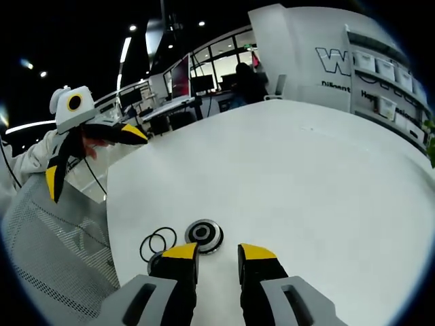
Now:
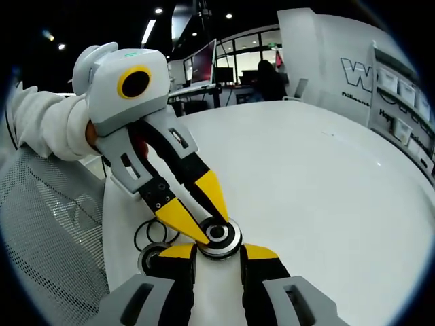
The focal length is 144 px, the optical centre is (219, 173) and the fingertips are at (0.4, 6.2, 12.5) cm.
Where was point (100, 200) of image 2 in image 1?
[104, 221]
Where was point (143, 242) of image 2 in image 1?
[148, 254]
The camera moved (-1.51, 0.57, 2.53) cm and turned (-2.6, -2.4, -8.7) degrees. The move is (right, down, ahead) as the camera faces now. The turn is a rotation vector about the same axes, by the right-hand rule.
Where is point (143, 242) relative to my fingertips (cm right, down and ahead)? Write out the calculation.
Same point in image 1: (148, 254)
Lens distortion: too large to triangulate
Depth: about 13.4 cm
Right of the camera: about -8.6 cm
Down from the camera: about 7.8 cm
From the fingertips = (right, down, depth) - fingertips = (-8.6, 7.8, 13.4) - (0.4, 6.2, 12.5) = (-9.0, 1.6, 0.9) cm
Is that point where the fingertips would close? no
